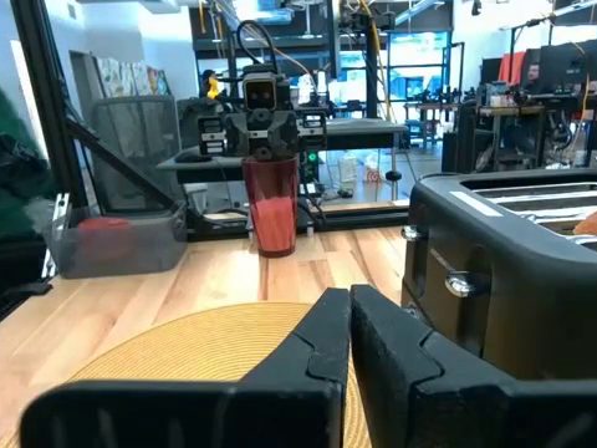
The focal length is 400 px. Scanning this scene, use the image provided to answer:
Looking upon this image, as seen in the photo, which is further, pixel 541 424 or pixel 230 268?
pixel 230 268

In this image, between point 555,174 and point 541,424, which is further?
point 555,174

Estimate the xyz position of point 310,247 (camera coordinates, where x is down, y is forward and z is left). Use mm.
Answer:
(40, 700, -21)

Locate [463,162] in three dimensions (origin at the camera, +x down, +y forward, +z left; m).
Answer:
(-0.632, 4.082, -1.693)

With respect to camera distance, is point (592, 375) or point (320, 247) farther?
point (320, 247)

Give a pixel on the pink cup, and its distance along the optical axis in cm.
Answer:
(273, 204), 63.4 cm

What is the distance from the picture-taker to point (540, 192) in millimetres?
391

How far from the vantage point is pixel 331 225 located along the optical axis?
2.556 feet

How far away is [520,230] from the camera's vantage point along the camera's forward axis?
24.9 centimetres

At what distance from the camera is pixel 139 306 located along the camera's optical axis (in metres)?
0.53

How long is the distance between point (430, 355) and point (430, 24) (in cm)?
551.3

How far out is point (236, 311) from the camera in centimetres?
49.2

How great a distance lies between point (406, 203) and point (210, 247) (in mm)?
449

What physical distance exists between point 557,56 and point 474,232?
199.43 inches

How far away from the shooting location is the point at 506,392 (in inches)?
1.50

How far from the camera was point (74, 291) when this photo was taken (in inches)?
22.99

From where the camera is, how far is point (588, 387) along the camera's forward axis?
0.113 feet

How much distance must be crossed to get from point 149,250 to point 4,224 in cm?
38.1
